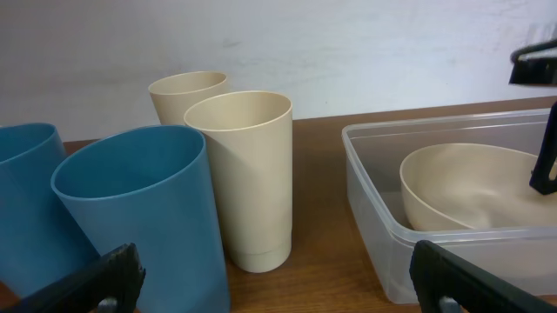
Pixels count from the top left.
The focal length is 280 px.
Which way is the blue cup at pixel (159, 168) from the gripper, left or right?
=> left
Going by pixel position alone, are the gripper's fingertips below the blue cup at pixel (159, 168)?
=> yes
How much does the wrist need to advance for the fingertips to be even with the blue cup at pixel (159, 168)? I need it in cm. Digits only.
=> 14.3
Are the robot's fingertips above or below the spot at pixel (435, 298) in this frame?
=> above
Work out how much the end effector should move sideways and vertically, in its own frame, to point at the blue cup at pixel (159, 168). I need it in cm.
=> left by 10.3; down by 4.3
